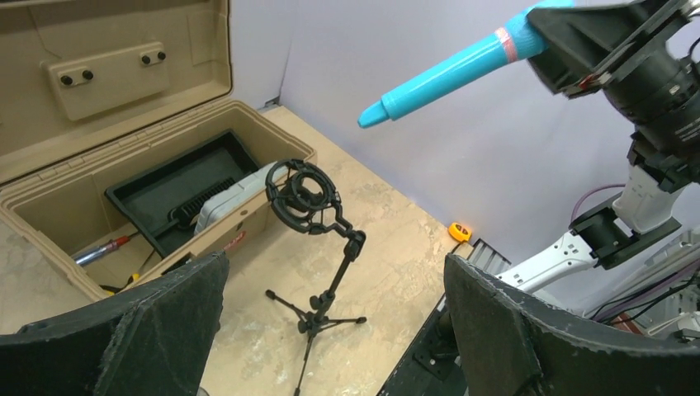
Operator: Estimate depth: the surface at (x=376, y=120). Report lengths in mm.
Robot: 382 millimeters.
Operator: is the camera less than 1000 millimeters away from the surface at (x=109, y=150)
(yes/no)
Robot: Yes.
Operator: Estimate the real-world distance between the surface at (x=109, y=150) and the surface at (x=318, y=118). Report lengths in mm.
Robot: 598 millimeters.
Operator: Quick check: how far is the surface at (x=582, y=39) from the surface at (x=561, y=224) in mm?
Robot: 586 millimeters.
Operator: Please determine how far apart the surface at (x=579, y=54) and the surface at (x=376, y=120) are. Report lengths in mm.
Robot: 197 millimeters.
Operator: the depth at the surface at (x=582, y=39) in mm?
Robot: 314 millimeters.
